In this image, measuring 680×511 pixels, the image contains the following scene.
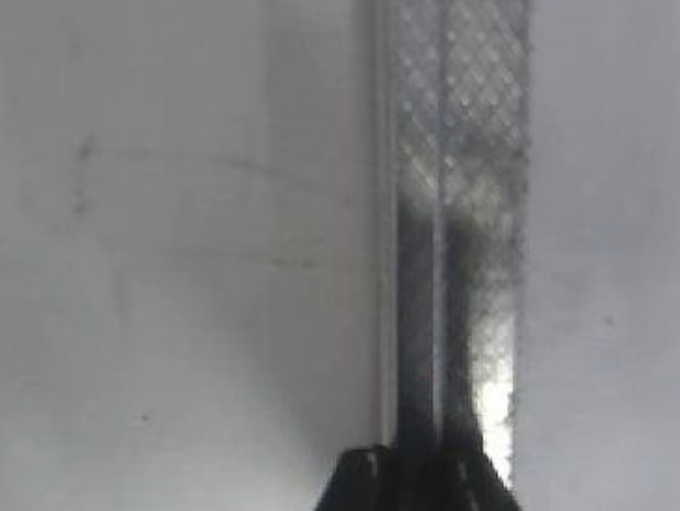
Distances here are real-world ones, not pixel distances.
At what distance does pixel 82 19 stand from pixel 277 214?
0.031 meters

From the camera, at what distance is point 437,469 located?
0.111 meters

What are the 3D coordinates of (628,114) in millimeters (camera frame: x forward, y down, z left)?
(112, -17, -36)

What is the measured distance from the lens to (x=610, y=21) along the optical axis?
10.9 cm

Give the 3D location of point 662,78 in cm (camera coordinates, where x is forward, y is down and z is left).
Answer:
(11.1, -2.2, -3.9)

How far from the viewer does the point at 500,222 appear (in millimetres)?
113

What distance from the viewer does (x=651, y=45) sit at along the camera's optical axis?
110 mm

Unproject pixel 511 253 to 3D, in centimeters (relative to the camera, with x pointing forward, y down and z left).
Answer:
(11.4, 0.0, -2.2)

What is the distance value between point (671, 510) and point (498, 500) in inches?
1.62

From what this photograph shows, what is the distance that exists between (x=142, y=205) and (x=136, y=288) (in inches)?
0.42

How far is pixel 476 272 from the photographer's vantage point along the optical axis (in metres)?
0.113

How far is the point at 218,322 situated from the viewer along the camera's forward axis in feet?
0.383

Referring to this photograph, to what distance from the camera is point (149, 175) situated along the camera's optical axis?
11.2cm

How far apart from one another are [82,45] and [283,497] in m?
0.063

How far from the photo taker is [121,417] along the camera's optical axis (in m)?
0.119

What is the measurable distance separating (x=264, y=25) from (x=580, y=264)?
0.049 metres

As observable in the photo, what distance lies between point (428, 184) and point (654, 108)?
30 millimetres

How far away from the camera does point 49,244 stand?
0.113 m
